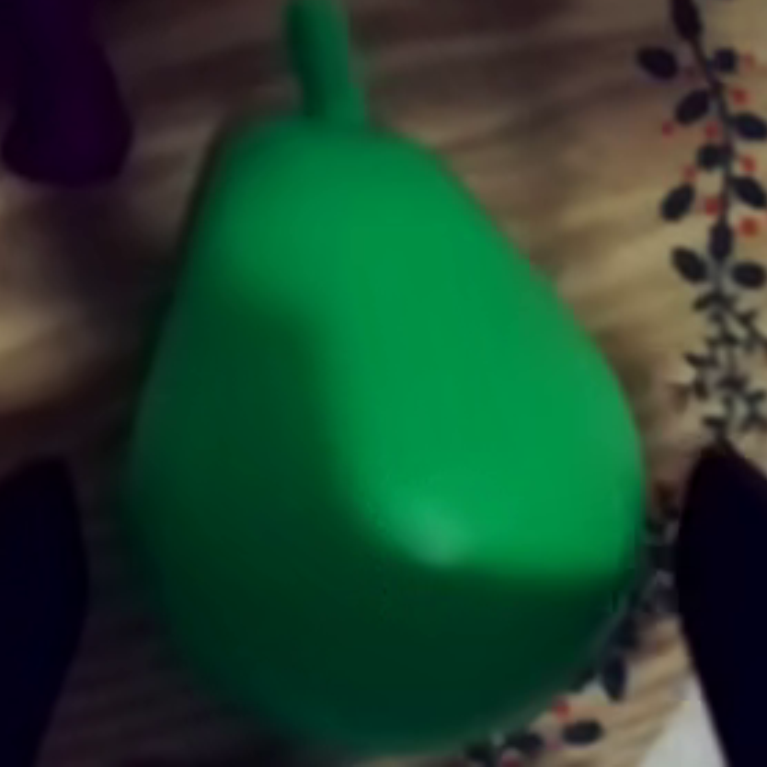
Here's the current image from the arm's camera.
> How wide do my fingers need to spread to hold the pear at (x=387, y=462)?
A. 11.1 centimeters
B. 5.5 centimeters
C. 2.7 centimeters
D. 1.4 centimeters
B.
